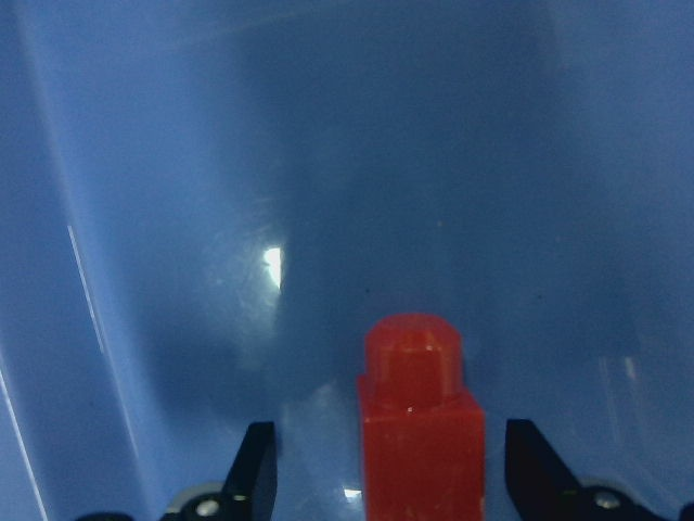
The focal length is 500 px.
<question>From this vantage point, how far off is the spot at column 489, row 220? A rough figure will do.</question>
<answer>Its depth is about 15 centimetres.</answer>
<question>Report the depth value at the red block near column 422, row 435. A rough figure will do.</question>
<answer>Approximately 13 centimetres.</answer>
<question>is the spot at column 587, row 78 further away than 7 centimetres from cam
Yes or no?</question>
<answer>Yes</answer>
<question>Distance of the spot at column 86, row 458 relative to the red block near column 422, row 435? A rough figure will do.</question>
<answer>Straight line: 9 centimetres.</answer>
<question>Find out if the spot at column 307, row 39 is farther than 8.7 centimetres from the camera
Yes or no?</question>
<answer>Yes</answer>
